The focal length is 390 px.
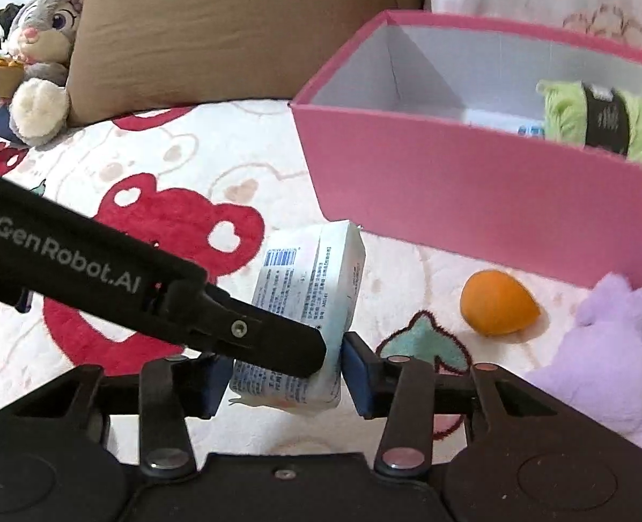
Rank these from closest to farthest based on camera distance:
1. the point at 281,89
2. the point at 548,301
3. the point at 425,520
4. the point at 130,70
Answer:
the point at 425,520, the point at 548,301, the point at 281,89, the point at 130,70

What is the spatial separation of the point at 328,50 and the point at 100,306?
383 millimetres

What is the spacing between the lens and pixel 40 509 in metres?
0.037

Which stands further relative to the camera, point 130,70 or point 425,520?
point 130,70

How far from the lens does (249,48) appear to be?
0.409 meters

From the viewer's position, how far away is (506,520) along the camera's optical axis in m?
0.041

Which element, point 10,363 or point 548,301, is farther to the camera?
point 10,363

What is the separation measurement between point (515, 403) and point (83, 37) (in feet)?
2.526

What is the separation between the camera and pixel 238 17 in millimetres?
389

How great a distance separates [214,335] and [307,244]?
69mm

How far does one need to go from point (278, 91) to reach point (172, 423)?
0.436 m

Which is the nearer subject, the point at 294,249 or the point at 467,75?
the point at 294,249

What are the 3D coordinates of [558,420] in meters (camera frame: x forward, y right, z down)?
(0.063, 0.047, 0.031)

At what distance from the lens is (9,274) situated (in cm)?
6.7

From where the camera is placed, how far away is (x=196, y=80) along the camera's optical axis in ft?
1.533

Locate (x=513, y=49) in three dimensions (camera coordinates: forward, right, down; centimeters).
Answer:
(29.4, 17.8, -18.7)

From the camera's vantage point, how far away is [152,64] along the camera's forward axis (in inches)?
18.74

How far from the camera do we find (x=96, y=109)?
56.1cm

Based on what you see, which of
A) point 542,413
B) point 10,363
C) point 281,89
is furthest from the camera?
point 281,89

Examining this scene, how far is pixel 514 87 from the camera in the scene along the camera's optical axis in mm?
319

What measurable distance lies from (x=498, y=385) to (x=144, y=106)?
1.969 feet

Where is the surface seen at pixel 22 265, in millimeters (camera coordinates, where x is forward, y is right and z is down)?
(68, -63, 1)

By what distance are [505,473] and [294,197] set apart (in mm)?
340
